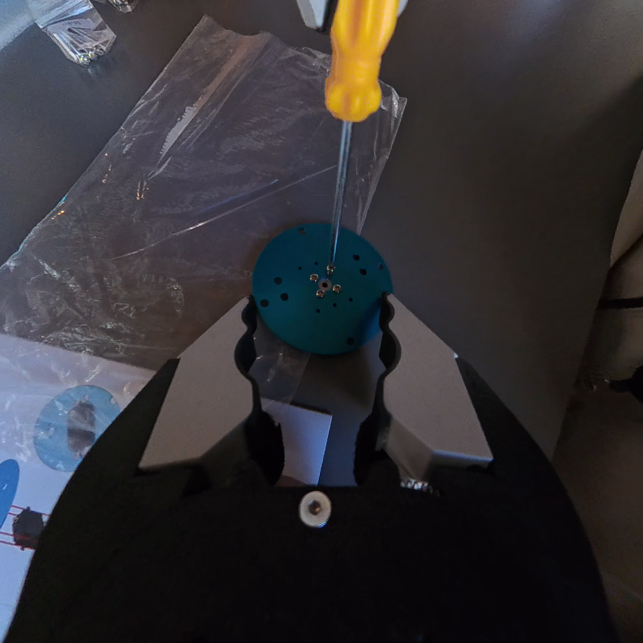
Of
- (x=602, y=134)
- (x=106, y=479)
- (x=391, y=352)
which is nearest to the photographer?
(x=106, y=479)

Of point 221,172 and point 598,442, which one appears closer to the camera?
point 598,442

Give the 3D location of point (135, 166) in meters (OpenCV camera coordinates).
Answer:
(-0.120, -0.100, 0.174)

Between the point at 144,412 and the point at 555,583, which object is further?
the point at 144,412

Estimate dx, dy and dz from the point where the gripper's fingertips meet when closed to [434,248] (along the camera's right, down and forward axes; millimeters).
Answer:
(71, -31, 16)

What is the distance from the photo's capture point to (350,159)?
0.18m

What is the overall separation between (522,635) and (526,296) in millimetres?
169

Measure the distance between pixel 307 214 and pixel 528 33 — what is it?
251 millimetres

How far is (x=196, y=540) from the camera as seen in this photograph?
4.6 centimetres

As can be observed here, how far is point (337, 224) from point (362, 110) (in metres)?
0.05

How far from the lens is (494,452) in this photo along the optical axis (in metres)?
0.06

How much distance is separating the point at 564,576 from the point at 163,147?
9.96 inches

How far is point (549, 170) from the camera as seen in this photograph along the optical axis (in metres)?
0.19

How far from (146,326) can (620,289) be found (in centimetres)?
27.5

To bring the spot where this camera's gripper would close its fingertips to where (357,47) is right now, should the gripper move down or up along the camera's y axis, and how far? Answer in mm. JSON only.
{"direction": "up", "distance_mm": 54}

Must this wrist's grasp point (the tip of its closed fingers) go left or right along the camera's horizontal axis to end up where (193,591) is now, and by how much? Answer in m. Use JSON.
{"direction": "left", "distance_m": 0.019}

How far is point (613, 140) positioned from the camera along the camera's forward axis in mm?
196

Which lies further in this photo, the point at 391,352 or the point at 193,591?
the point at 391,352

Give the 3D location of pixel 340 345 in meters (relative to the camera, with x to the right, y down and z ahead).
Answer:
(0.010, 0.012, 0.137)

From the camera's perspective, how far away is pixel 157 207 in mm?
168

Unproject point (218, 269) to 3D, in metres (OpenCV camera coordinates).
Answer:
(-0.060, -0.031, 0.159)

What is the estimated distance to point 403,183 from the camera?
18.0 centimetres

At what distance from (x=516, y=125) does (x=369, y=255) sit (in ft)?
0.53

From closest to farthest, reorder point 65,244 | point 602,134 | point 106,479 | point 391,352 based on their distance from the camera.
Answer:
point 106,479
point 391,352
point 65,244
point 602,134

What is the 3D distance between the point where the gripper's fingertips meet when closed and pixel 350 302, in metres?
0.02

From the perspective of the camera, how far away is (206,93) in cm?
19.2

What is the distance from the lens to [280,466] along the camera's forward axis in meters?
0.13
